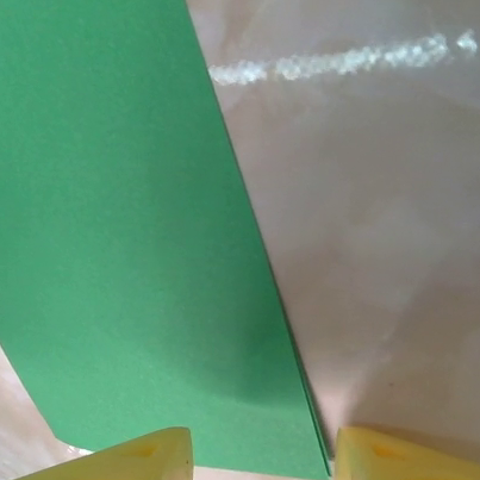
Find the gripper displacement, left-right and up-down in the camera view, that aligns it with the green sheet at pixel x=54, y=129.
Translate 4.2 cm left and 5.8 cm up.

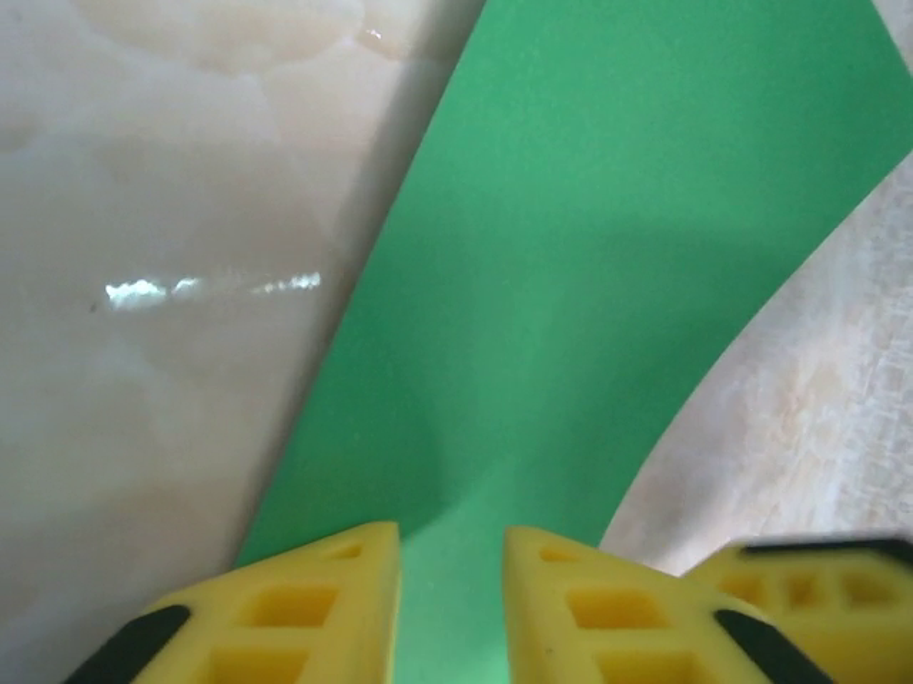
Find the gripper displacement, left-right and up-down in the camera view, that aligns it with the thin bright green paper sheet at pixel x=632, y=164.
Translate 3.7 cm right and 5.5 cm up.

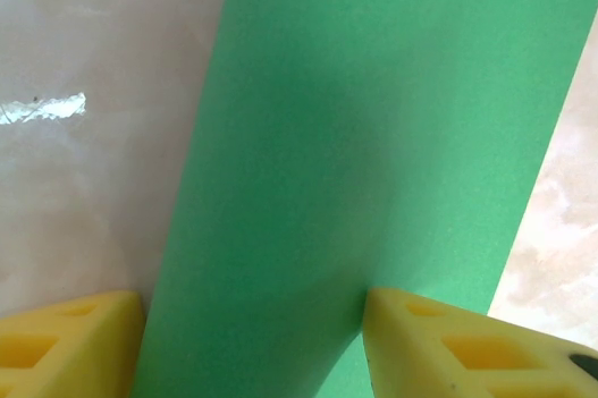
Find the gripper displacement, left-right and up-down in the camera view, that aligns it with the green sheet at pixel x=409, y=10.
Translate 2.9 cm right and 5.8 cm up.

